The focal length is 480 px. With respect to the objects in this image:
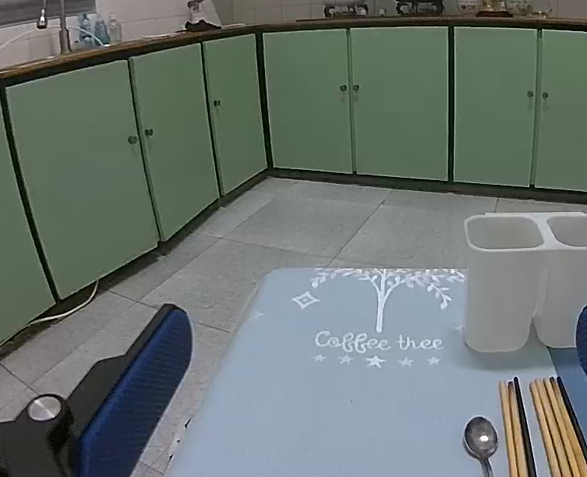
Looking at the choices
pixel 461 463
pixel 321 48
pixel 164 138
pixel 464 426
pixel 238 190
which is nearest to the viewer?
pixel 461 463

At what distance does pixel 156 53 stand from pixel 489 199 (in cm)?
151.3

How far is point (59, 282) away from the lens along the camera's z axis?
1.441m

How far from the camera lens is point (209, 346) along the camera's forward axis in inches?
52.24

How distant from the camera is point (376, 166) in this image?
2209 mm

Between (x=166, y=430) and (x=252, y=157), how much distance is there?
154.8 centimetres

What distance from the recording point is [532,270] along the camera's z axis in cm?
38.8

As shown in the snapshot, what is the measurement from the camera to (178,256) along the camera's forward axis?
180.3cm

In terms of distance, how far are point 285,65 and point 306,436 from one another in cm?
206.5

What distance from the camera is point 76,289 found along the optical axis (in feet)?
4.926

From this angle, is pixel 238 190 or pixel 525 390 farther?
pixel 238 190

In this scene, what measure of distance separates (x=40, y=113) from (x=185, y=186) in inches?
28.53

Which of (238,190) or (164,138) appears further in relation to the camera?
(238,190)

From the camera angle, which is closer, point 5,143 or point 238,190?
point 5,143

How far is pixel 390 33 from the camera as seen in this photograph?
6.173 ft

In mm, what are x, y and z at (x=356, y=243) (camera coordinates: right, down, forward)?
(234, 20, 1775)

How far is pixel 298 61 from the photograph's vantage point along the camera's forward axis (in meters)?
2.153

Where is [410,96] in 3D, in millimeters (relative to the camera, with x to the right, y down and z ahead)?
(502, -616, 1969)

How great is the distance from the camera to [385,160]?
217.0 centimetres

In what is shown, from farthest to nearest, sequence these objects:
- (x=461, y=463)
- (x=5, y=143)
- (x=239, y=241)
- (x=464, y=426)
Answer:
(x=239, y=241)
(x=5, y=143)
(x=464, y=426)
(x=461, y=463)

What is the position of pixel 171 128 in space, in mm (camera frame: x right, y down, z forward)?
(-480, -407, 1770)

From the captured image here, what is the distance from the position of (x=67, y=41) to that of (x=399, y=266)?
5.168 ft

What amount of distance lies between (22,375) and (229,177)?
4.262 ft
